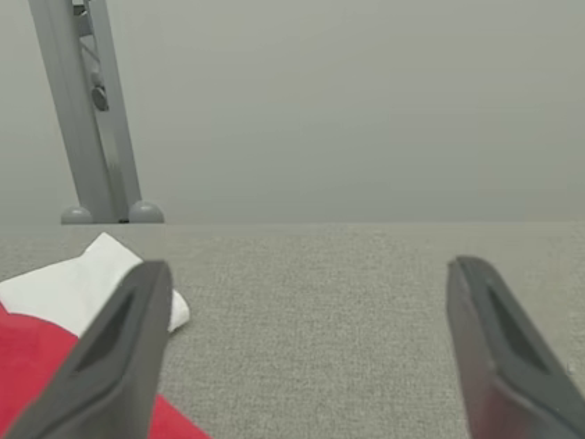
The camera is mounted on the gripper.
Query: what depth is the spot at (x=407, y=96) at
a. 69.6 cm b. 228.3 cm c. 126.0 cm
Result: a.
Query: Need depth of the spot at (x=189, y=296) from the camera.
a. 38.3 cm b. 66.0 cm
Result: a.
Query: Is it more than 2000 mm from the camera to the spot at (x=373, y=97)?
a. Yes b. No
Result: b.
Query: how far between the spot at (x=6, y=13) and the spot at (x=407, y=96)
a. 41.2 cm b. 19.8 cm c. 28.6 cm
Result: a.
